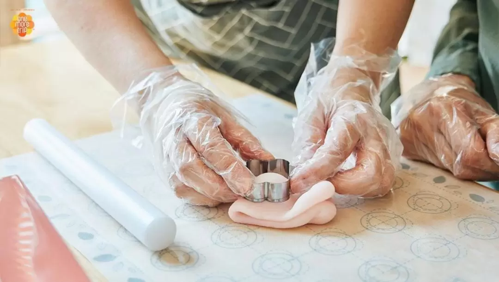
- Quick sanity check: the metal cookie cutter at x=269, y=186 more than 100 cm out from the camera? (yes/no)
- no
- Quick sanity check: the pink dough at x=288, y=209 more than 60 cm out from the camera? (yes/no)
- yes
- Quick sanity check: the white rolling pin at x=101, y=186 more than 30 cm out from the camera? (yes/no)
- yes
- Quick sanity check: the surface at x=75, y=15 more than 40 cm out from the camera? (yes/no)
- yes
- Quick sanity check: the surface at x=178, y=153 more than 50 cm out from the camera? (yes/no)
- yes
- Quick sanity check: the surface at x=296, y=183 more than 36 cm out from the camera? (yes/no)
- yes
